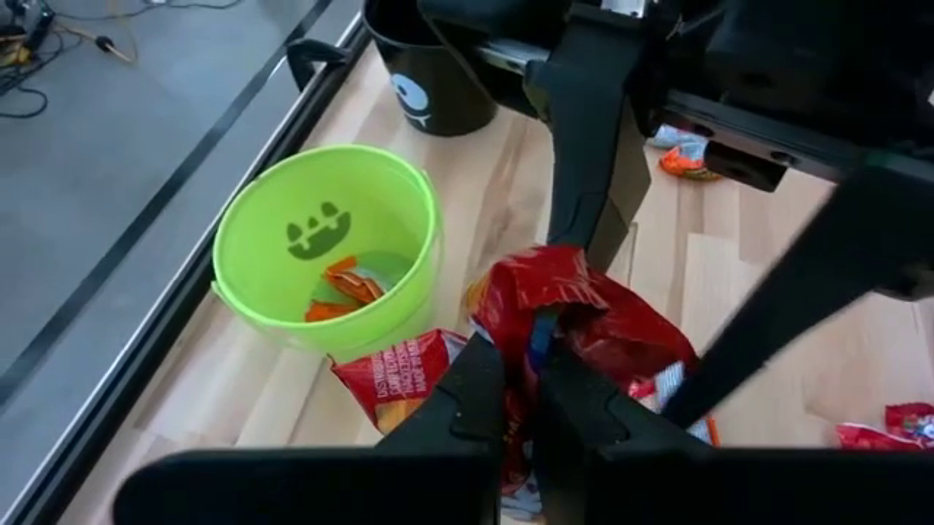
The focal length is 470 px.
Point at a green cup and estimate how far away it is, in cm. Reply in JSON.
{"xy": [342, 203], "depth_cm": 38.6}
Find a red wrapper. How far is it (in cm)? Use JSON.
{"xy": [854, 436], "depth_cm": 31.3}
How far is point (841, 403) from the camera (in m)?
0.34
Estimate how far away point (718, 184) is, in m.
0.45
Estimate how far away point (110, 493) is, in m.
0.34
